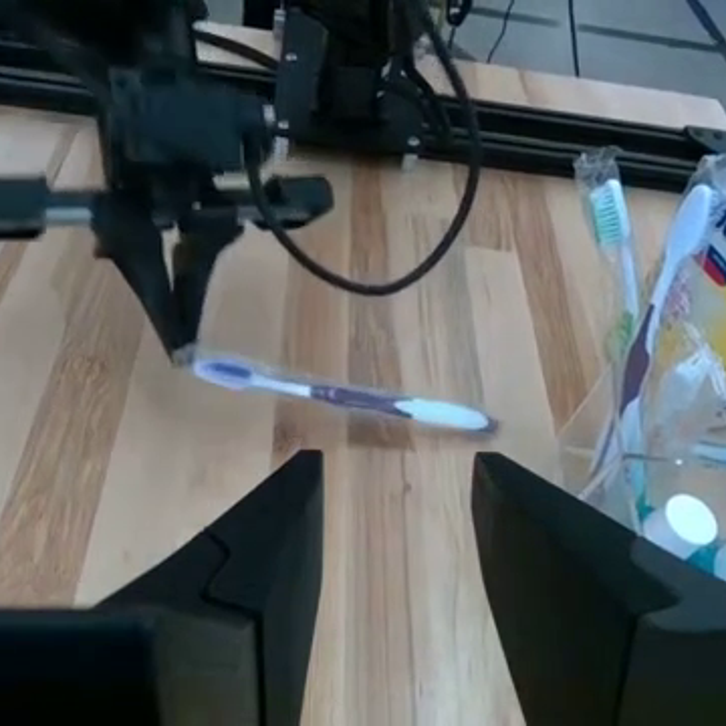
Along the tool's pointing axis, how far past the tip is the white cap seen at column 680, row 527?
13.5 cm

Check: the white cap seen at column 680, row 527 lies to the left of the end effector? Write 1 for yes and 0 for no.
0

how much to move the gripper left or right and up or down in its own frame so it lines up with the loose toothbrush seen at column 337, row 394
left: 0.9 cm, down: 10.1 cm

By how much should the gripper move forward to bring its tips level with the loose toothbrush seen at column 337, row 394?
27.1 cm

